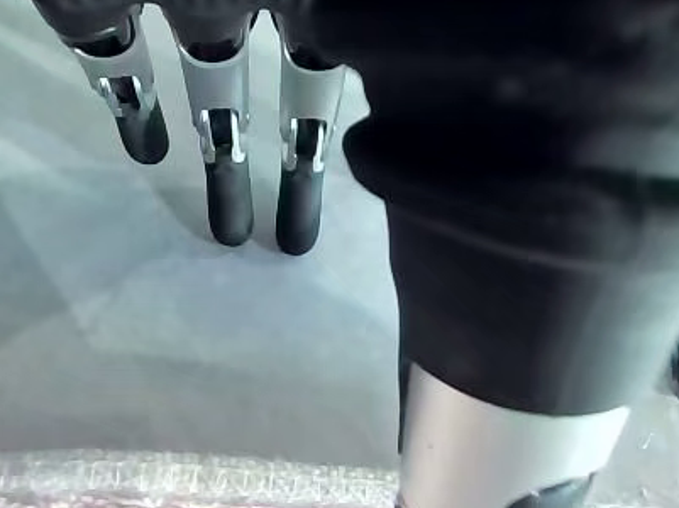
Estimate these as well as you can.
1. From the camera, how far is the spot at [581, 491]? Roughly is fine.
8 centimeters
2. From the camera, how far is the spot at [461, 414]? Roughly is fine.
8 centimeters
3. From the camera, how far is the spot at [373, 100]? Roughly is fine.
7 centimeters
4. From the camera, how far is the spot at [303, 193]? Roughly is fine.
16 centimeters
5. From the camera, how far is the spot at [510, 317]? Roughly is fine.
7 centimeters
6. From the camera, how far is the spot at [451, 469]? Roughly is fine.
8 centimeters
